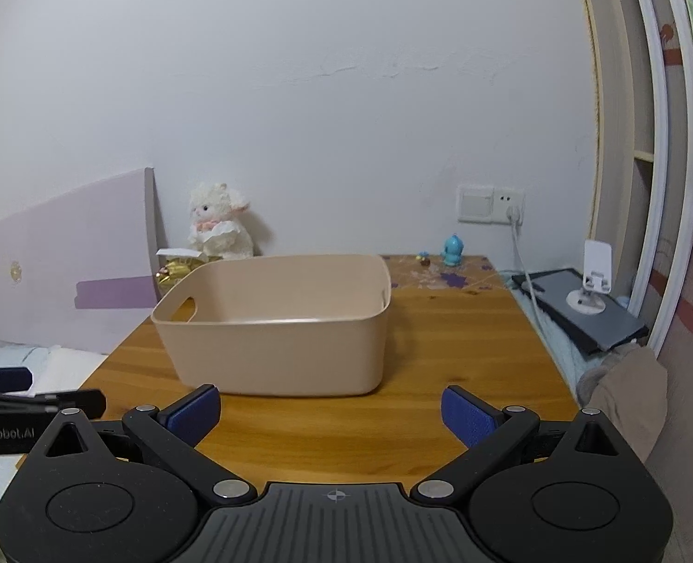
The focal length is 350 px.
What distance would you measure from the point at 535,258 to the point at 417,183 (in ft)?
1.234

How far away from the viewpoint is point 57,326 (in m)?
0.917

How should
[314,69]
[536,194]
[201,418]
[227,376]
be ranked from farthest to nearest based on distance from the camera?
[536,194] > [314,69] > [227,376] > [201,418]

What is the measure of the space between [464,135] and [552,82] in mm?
291

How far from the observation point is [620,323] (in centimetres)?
56.5

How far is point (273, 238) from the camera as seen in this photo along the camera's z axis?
0.870 metres

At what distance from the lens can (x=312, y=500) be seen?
0.052 metres

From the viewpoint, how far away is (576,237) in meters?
0.785

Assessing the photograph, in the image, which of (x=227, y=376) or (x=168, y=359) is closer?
(x=227, y=376)

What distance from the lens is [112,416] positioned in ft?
1.194

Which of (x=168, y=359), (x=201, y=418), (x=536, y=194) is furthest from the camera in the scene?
(x=536, y=194)

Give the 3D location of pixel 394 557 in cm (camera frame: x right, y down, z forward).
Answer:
(0.7, 4.0, 3.8)

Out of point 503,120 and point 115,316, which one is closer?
point 503,120

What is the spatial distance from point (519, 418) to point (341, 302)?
0.473 metres

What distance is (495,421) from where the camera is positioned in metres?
0.090

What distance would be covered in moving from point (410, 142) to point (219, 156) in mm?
463

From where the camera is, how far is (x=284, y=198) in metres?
0.824

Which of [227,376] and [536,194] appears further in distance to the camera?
[536,194]

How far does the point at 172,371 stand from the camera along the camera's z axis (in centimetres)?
46.1

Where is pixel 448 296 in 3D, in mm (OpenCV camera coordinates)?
(195, 26, 638)

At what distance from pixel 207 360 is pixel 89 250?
30.57 inches

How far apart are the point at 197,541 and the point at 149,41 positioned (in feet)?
3.480

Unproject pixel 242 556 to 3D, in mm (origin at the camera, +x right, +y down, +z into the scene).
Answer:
(-15, 39, 37)
